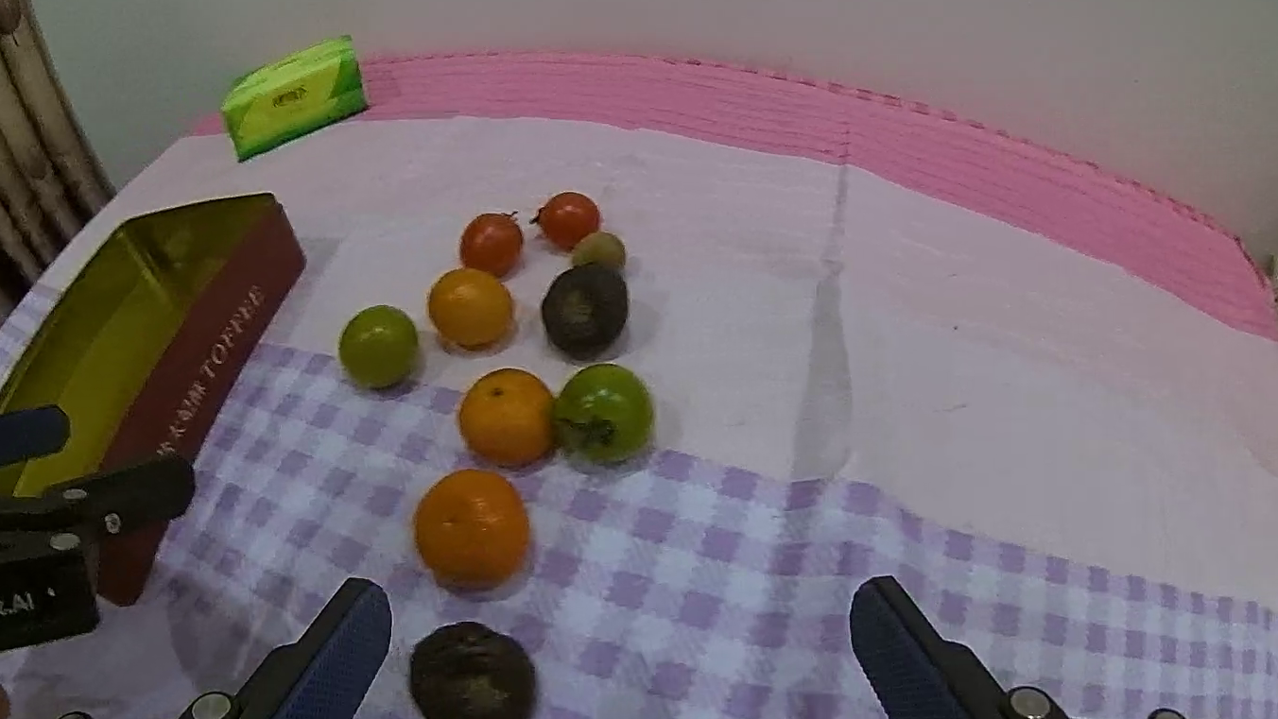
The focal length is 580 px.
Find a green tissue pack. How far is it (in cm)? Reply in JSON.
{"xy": [313, 88], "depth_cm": 39.8}
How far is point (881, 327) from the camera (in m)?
0.260
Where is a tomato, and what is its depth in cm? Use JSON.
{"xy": [570, 216], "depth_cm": 28.3}
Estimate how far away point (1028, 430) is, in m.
0.224
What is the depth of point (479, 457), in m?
0.226
